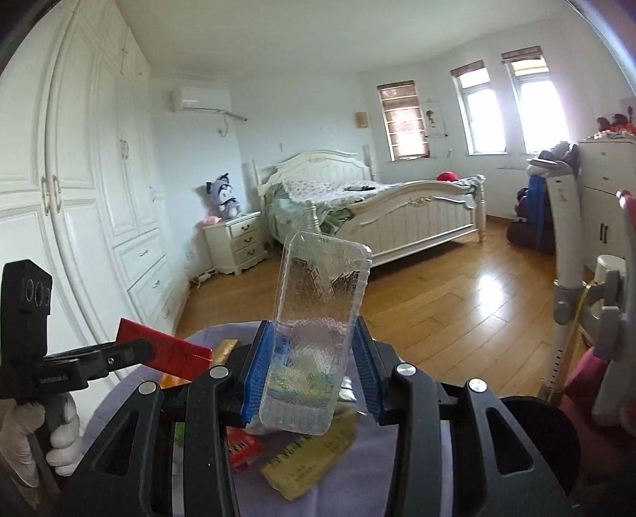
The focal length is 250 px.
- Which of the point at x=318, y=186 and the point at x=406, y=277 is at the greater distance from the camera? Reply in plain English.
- The point at x=318, y=186 is further away.
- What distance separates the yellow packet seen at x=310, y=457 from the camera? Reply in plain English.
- 20 centimetres or so.
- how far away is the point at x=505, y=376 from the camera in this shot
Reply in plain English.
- Approximately 70 centimetres.
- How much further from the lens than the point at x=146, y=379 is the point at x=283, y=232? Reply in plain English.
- Around 217 centimetres deeper.
